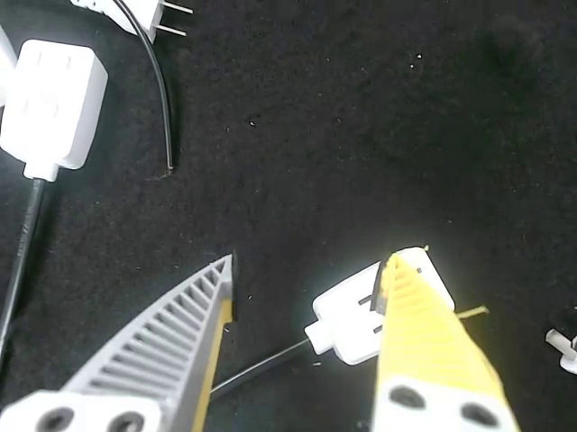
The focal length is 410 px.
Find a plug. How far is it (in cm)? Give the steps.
Location: (55, 96)
Edge pixels: (35, 177), (67, 45)
Apparent size = √((67 - 35)² + (177 - 45)²) = 136 px
True size ≈ 5.5 cm
Distance = focal length × true size / apparent size = 410 × 5.5 / 136 = 16.6 cm
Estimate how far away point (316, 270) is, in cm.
17.5
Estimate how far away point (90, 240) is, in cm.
17.0
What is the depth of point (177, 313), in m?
0.10
